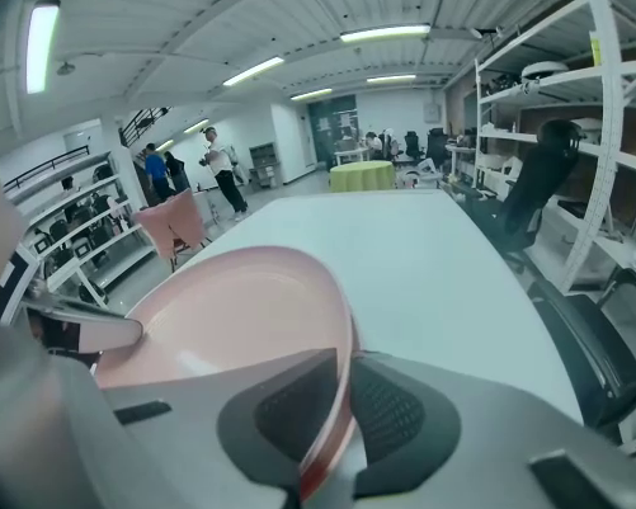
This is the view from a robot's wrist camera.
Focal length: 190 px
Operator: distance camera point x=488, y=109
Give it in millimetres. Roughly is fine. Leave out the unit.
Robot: 1503
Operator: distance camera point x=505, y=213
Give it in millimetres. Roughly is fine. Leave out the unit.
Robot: 770
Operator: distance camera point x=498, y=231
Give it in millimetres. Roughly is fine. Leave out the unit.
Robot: 853
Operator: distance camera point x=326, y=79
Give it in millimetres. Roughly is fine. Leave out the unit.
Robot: 4209
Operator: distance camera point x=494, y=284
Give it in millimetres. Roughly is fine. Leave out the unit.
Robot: 178
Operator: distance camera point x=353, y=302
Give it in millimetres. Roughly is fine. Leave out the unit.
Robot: 218
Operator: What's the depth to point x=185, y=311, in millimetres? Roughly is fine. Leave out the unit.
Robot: 176
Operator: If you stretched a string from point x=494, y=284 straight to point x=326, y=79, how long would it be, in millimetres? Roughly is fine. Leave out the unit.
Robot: 6339
